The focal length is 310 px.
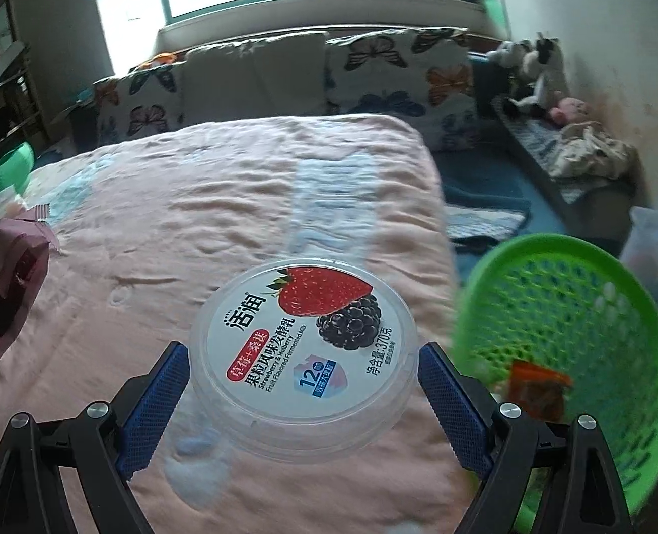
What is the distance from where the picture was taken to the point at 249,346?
0.355 feet

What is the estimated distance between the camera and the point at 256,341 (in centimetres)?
11.0

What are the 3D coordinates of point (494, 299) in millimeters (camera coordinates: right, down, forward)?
(130, 26, 217)

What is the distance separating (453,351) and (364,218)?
158 mm

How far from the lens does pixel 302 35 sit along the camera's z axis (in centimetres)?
89.1

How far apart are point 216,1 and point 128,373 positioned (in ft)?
7.391

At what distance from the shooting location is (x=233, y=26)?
140.4 centimetres

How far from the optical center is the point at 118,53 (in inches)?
42.70

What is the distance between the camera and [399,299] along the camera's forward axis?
126 millimetres

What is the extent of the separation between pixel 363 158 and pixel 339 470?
349mm

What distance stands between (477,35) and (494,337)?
1589 millimetres

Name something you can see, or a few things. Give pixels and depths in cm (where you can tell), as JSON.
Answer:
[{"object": "green basket", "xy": [603, 298]}, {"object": "yogurt tub", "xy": [306, 353], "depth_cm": 10.7}]

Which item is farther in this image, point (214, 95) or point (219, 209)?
point (214, 95)

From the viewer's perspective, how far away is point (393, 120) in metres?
0.446

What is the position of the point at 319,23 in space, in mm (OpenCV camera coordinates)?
(-20, -1416, 1402)

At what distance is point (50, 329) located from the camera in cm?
21.1

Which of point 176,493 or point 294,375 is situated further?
point 176,493

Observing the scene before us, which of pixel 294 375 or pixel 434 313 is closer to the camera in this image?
pixel 294 375
